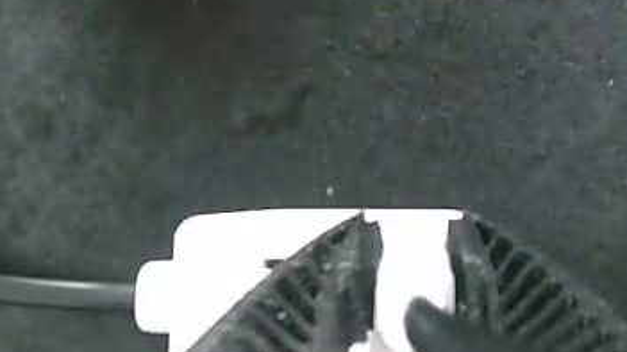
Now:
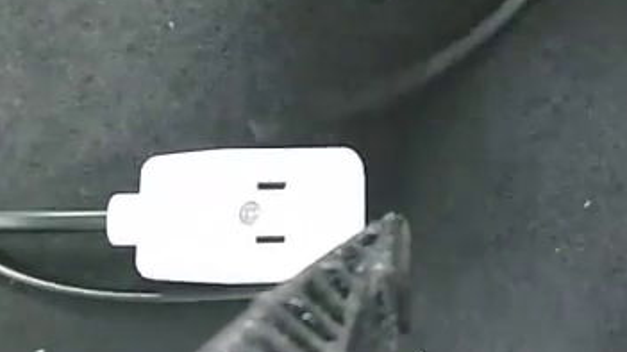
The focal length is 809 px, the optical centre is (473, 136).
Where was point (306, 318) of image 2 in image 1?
on the gripper
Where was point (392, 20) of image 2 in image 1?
out of view
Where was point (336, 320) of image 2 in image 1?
on the gripper
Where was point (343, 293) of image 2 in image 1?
on the gripper
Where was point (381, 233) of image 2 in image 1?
on the gripper
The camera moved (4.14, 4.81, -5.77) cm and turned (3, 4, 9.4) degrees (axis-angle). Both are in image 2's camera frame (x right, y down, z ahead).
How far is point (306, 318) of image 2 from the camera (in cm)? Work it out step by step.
Same point in image 1: it moves with the camera, so can't triangulate
Depth by eye: about 10.5 cm
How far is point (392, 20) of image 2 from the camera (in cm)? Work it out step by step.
Same point in image 1: out of view, so can't triangulate
Depth by eye: about 20.8 cm
